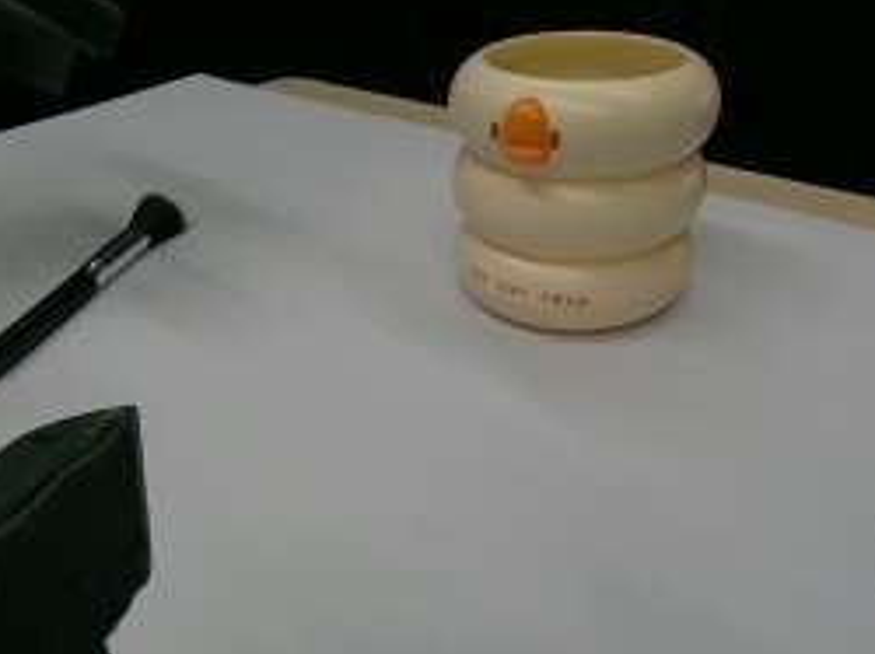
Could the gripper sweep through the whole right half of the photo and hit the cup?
Yes

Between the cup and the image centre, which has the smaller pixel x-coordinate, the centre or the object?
The centre

